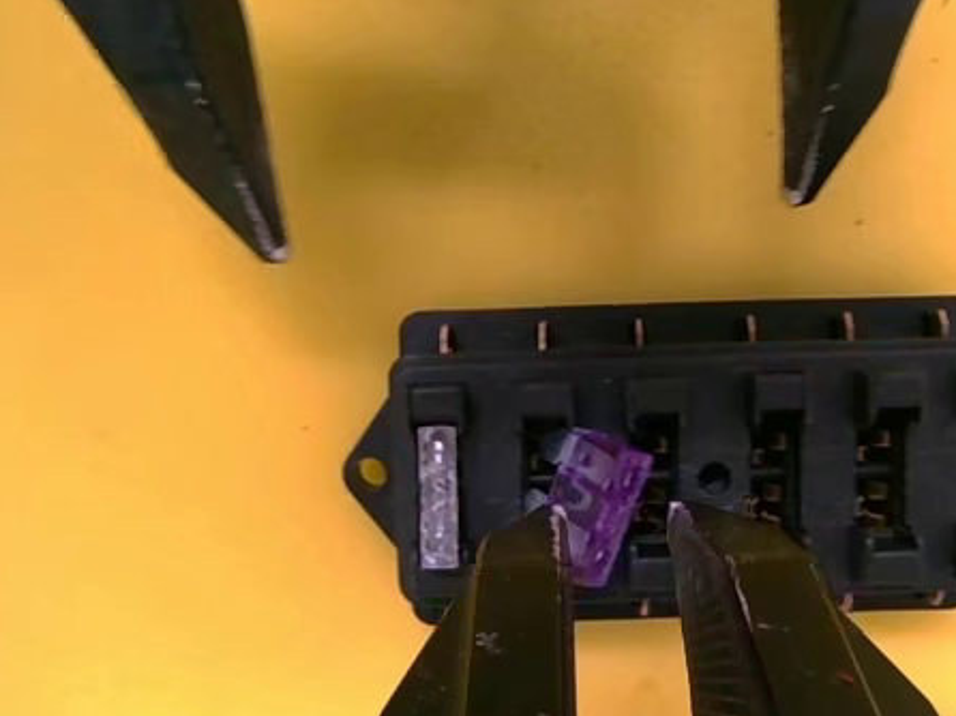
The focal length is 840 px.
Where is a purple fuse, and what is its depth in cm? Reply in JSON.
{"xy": [599, 481], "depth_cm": 11.5}
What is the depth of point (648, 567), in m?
0.115
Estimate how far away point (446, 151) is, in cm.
13.4
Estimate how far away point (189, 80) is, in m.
0.086
